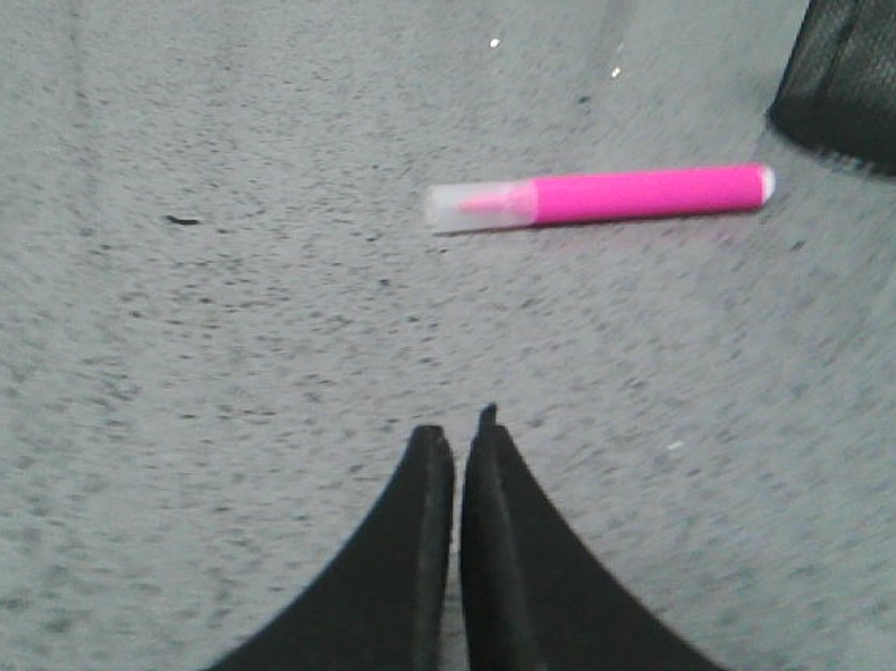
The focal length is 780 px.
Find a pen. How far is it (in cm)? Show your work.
Location: (551, 200)
Endpoints: (598, 174), (602, 221)
Apparent size = sqrt((602 - 598)^2 + (221 - 174)^2) = 47 px
True size ≈ 1.6 cm
Distance from the camera = focal length * true size / apparent size = 780 * 1.6 / 47 = 26.6 cm
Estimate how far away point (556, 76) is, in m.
0.38
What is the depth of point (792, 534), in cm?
17.2
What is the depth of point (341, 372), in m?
0.20
